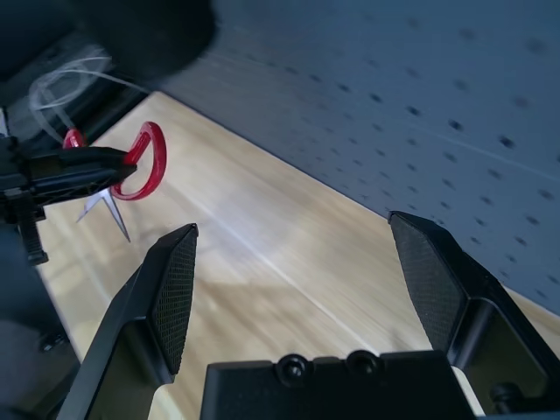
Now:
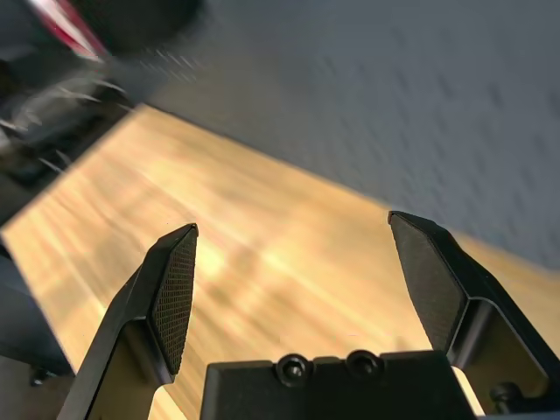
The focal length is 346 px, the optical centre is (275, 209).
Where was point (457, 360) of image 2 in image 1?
on the gripper
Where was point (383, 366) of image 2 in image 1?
on the gripper
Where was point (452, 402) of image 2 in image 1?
on the gripper
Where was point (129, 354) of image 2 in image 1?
on the gripper
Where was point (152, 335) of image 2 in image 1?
on the gripper
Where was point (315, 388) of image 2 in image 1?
on the gripper
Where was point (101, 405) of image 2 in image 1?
on the gripper
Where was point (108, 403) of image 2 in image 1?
on the gripper
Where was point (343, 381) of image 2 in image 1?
on the gripper
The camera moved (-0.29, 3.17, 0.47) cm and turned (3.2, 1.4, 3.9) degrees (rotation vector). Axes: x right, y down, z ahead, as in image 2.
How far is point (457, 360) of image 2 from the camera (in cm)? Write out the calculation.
Match in image 1: it moves with the camera, so can't triangulate
Depth ≈ 8.8 cm
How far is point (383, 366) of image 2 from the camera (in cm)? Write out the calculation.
Match in image 1: it moves with the camera, so can't triangulate
Depth ≈ 6.3 cm
